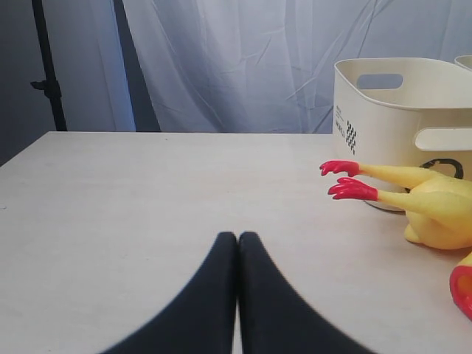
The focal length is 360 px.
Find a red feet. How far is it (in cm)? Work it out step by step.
Pixel: (349, 188)
Opposite edges: (331, 187), (376, 190)
Size in the image = sqrt((376 - 331)**2 + (190 - 187)**2) = 45 px
Physical size ~ 4.2 cm
Distance = focal length * physical size / size in the image = 360 * 4.2 / 45 = 33.6 cm
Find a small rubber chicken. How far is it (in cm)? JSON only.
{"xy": [436, 204], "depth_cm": 35.4}
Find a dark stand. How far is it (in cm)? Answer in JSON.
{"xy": [49, 85], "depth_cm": 77.1}
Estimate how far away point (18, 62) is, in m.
0.927
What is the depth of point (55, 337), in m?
0.317
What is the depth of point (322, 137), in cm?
67.5
